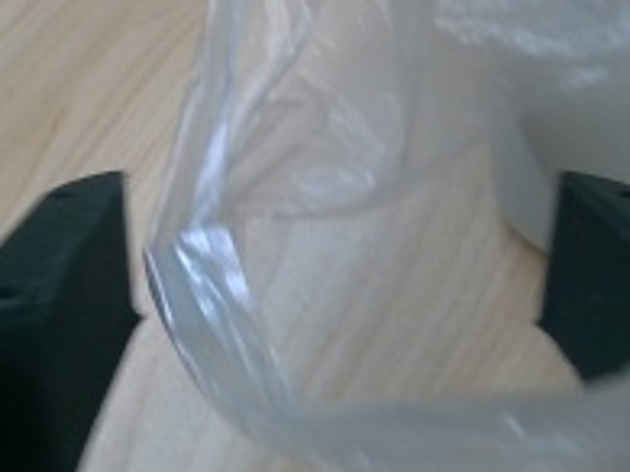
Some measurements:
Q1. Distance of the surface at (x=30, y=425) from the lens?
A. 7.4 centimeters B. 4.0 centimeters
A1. A

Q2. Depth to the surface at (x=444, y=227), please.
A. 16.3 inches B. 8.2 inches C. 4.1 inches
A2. B

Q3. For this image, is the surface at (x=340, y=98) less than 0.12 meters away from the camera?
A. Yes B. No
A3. B

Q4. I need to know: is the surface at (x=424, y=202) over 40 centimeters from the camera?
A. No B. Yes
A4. A

